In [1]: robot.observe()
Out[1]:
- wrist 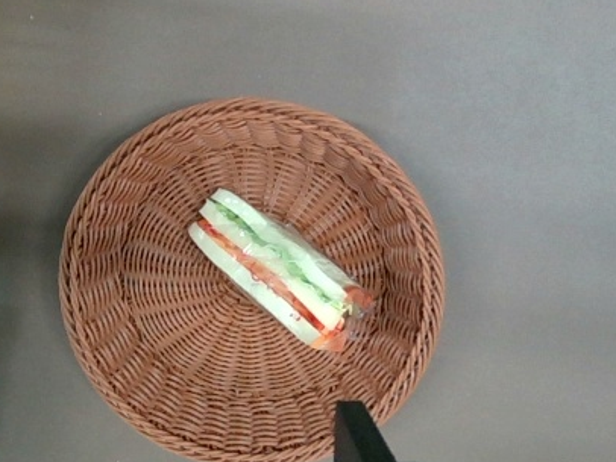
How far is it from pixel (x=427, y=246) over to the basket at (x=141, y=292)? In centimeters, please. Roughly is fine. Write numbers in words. twenty-three centimetres
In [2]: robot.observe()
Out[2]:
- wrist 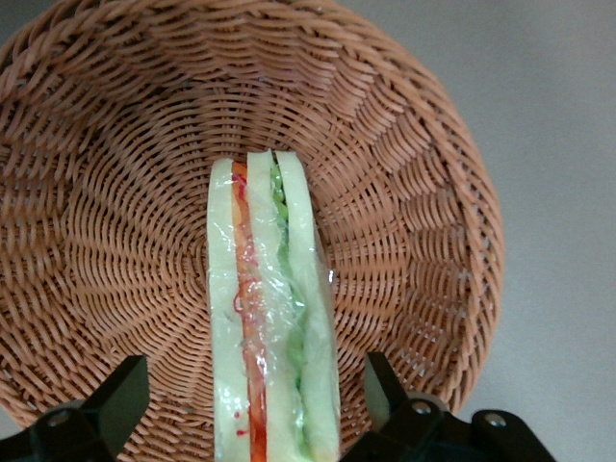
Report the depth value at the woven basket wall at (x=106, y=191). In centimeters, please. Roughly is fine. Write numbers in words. twenty-two centimetres
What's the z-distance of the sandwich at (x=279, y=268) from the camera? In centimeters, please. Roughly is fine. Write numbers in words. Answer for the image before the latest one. thirty-nine centimetres
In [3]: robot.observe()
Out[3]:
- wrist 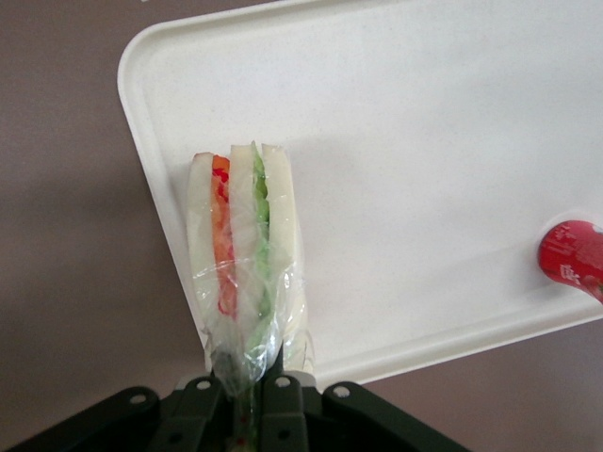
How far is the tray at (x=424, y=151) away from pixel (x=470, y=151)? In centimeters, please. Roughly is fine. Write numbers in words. three centimetres
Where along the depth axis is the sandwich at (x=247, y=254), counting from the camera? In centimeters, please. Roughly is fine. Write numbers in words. thirteen centimetres
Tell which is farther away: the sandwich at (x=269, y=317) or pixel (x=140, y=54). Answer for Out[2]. pixel (x=140, y=54)
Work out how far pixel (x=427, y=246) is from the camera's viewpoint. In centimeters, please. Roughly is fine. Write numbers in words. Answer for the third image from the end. forty-four centimetres
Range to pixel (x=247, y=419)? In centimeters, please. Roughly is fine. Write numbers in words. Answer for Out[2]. thirteen centimetres
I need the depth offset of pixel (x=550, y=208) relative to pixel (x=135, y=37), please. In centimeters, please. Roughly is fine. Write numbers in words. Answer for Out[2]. five centimetres
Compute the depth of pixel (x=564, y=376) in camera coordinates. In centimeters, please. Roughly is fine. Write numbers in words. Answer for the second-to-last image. twenty-six centimetres
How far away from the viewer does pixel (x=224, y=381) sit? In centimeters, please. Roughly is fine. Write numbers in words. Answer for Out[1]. fifty centimetres
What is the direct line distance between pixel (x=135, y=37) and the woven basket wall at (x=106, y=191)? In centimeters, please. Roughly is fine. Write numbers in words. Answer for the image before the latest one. nine centimetres
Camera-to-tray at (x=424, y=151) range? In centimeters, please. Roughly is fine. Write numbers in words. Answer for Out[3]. twenty-five centimetres
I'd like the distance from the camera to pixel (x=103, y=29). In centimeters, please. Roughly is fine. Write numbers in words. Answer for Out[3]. twenty-one centimetres
